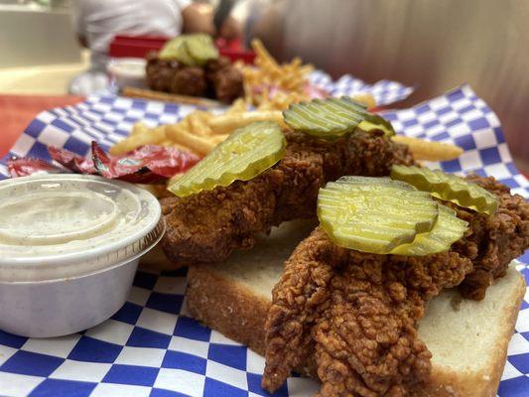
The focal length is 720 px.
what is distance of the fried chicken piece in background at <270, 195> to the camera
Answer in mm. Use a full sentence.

The fried chicken piece in background at <270, 195> sits 304 mm from the camera.

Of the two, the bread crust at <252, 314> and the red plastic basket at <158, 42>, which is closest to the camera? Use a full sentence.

Between the bread crust at <252, 314> and the red plastic basket at <158, 42>, the one closer to the camera is the bread crust.

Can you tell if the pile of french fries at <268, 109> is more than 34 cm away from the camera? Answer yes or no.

Yes

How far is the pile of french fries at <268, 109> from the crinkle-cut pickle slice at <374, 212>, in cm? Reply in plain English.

Straight-line distance, the pile of french fries at <268, 109> to the crinkle-cut pickle slice at <374, 212>: 18.1 cm.

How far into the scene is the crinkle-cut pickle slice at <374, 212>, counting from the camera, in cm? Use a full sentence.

The crinkle-cut pickle slice at <374, 212> appears at a camera distance of 26.6 cm.

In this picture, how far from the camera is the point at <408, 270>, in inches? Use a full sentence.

The point at <408, 270> has a depth from the camera of 10.6 in.

